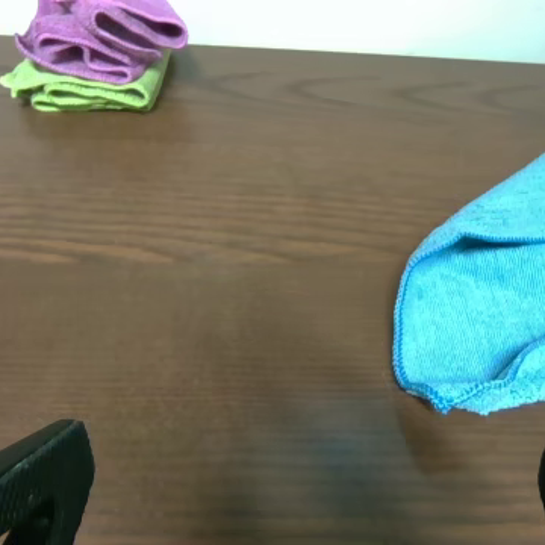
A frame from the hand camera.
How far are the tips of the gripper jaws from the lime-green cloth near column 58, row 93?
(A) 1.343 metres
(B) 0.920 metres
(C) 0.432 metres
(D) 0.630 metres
C

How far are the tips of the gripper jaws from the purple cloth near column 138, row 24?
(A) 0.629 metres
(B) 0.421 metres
B

